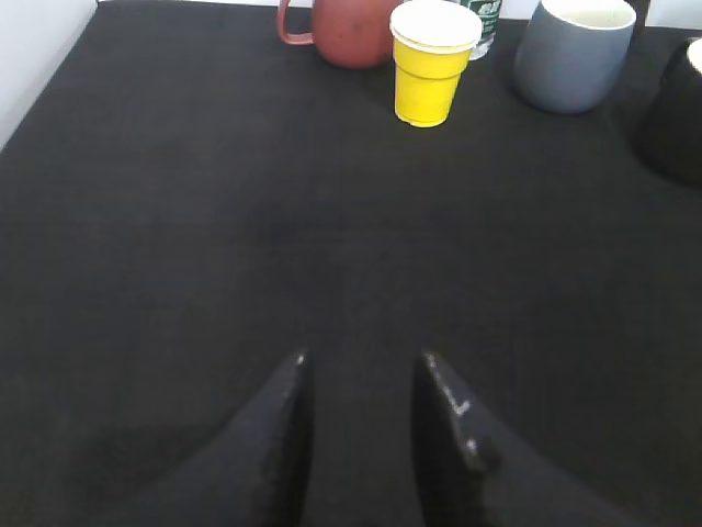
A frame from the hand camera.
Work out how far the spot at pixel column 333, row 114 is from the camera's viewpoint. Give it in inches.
Maybe 19 inches.
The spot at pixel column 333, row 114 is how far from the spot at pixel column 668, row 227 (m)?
They're about 0.28 metres apart.
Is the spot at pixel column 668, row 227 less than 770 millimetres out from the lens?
yes
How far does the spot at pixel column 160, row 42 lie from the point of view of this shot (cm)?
Approximately 54 centimetres.
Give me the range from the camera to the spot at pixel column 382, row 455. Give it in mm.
Roughly 279 millimetres from the viewpoint.
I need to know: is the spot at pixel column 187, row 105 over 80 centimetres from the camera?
no
